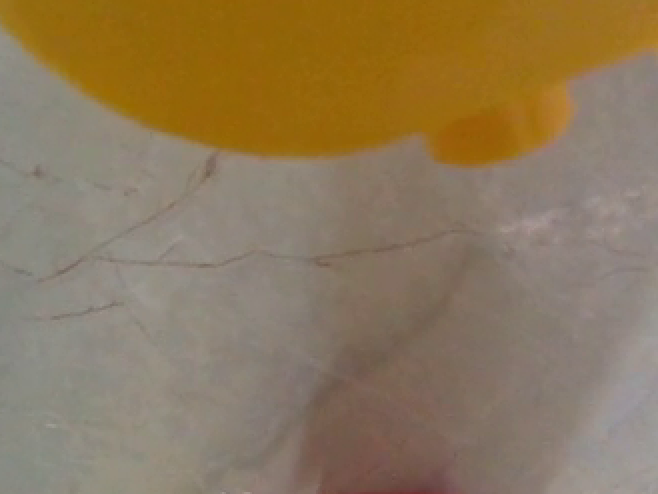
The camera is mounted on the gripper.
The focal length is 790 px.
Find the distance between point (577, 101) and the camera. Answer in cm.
7.5
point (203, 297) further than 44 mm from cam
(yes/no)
Yes
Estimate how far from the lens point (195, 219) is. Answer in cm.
7.6
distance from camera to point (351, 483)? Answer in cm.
9.2
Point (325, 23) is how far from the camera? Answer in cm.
3.8
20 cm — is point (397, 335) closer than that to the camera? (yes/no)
Yes
